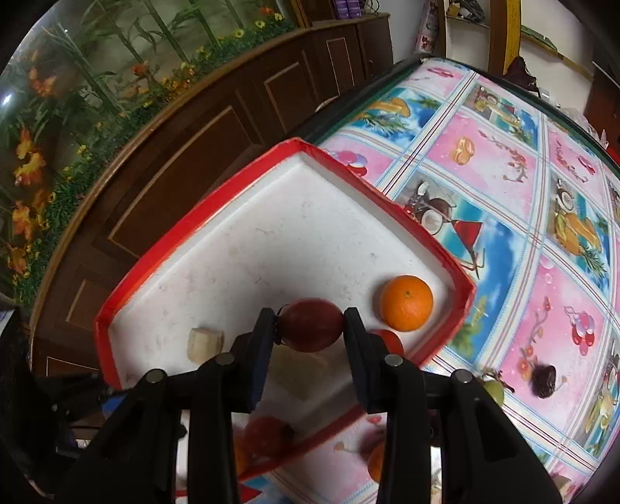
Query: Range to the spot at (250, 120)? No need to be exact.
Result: 0.86m.
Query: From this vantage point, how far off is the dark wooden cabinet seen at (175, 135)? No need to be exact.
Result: 0.65m.
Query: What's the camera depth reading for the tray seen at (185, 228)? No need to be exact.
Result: 0.20m.
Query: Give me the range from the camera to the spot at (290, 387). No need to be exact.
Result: 0.15m.
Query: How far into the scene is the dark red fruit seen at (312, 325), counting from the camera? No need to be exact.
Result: 0.11m.
